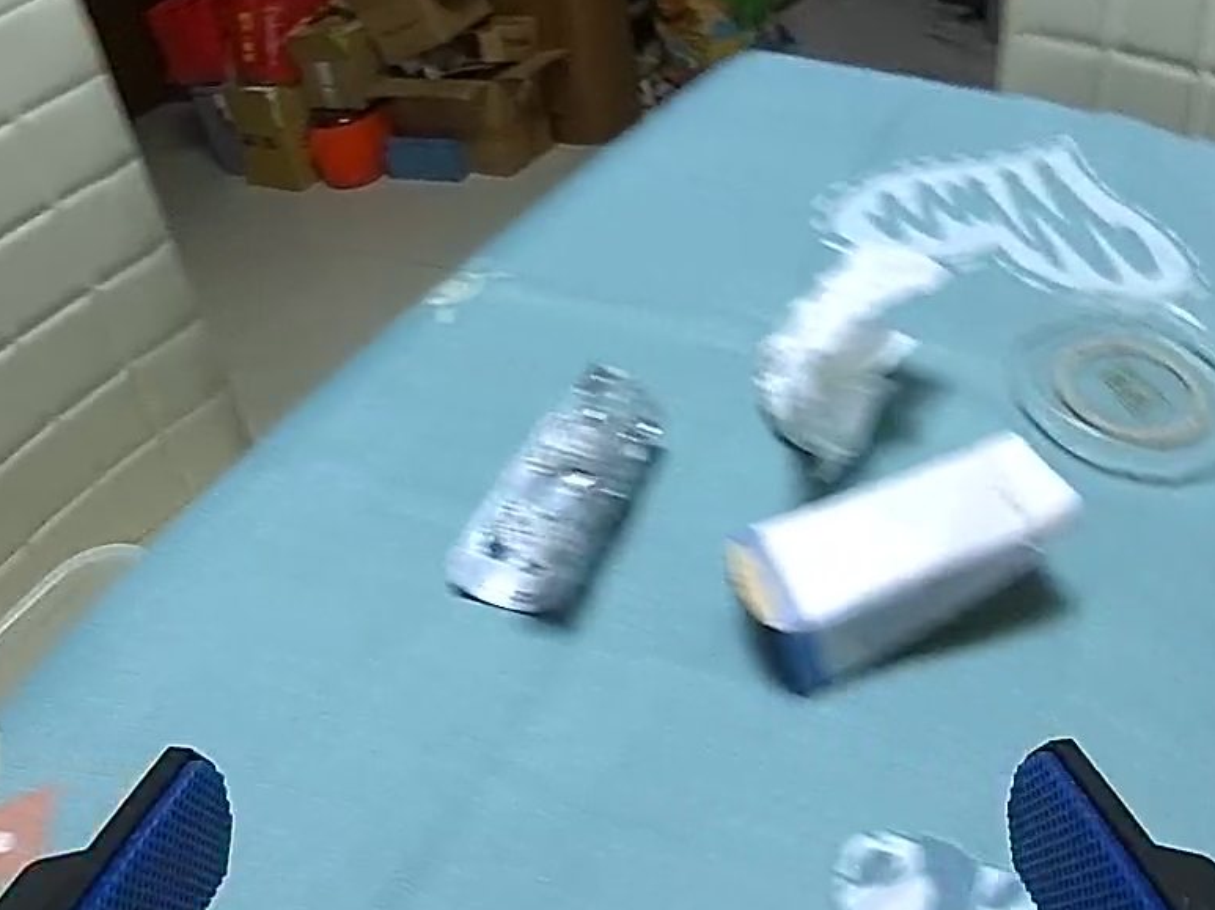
Hooking the white tissue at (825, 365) and towing it rightward across the picture would take it which way, away from the centre or toward the centre?
away from the centre
Compared with the spot now at the image centre, does the white tissue slip out of the picture later or earlier when the camera turns left?
earlier
